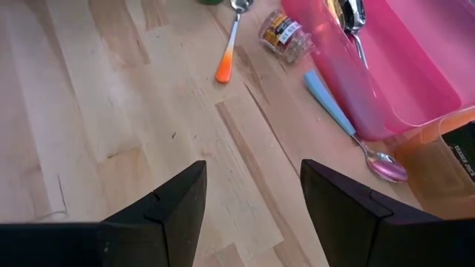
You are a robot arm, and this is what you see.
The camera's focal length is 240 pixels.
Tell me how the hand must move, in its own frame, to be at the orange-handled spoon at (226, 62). left 2.3 cm, then up 3.2 cm, then forward 20.4 cm
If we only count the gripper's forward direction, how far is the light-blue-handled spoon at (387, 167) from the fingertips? 12.6 cm
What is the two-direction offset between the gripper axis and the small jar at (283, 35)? right 4.2 cm, then up 6.2 cm
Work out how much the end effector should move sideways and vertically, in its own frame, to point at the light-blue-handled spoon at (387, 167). right 14.6 cm, then down 6.7 cm
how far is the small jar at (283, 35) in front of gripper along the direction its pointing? 19.8 cm
